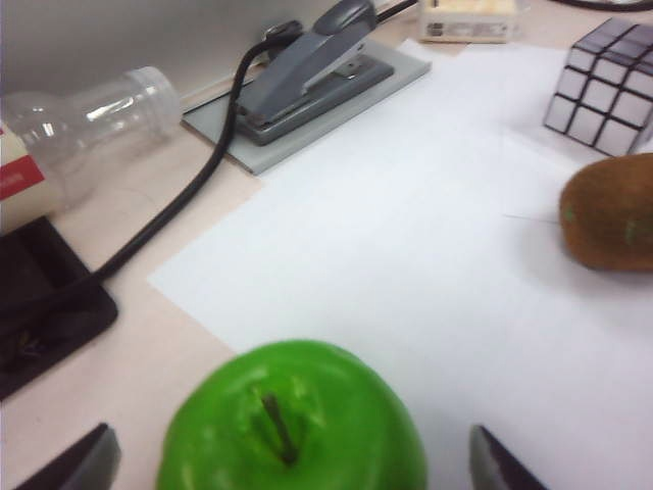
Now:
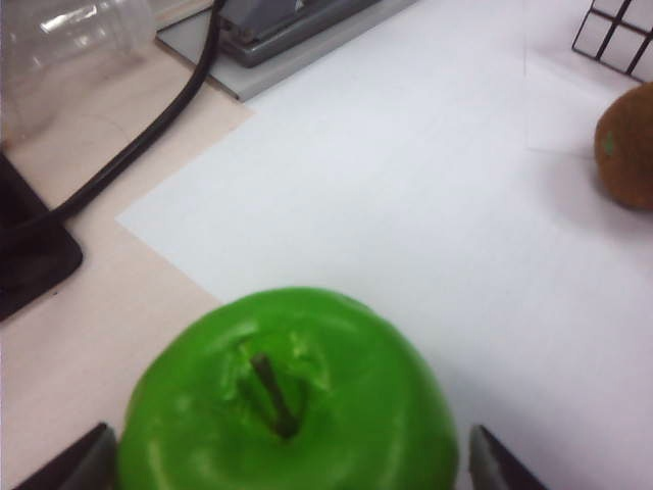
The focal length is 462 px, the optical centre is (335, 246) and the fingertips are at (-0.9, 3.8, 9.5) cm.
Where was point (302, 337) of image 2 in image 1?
[302, 380]
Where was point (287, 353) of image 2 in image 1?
[289, 393]
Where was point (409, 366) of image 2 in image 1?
[386, 405]
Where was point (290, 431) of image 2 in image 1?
[291, 457]
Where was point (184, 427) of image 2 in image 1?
[209, 452]
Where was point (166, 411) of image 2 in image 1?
[196, 439]
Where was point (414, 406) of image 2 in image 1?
[389, 437]
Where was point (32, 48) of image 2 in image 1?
[78, 134]
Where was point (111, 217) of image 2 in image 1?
[142, 278]
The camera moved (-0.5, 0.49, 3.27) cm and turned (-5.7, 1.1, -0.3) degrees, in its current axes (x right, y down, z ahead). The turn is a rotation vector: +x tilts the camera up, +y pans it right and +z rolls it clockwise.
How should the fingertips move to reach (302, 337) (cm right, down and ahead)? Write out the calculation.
Match in image 1: (302, 380)
Lens distortion: small
With the camera's turn undone = (302, 380) rotated by (5.7, -1.1, 0.3) degrees = (293, 331)
Shift in x = 293 − 302 = -9 px, too small to triangulate
Depth by eye ≈ 10.7 cm
Right of the camera = (x − centre x) × depth / focal length = (302 − 335) × 10.7 / 462 = -0.8 cm
Down from the camera = (y − centre y) × depth / focal length = (337 − 246) × 10.7 / 462 = 2.1 cm
Offset = (right, down, depth) − fingertips = (-0.8, 2.1, 10.7) − (-0.9, 3.8, 9.5) = (0.1, -1.7, 1.2) cm
Between the fingers? no
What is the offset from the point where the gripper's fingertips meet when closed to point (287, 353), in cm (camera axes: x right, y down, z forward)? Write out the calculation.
Match in image 1: (289, 393)
Lens distortion: small
With the camera's turn undone = (289, 393) rotated by (5.7, -1.1, 0.3) degrees = (281, 344)
Shift in y = 344 − 353 = -9 px, too small to triangulate
Depth by eye ≈ 10.5 cm
Right of the camera = (x − centre x) × depth / focal length = (287 − 335) × 10.5 / 462 = -1.1 cm
Down from the camera = (y − centre y) × depth / focal length = (353 − 246) × 10.5 / 462 = 2.4 cm
Offset = (right, down, depth) − fingertips = (-1.1, 2.4, 10.5) − (-0.9, 3.8, 9.5) = (-0.2, -1.4, 1.0) cm
Between the fingers? no
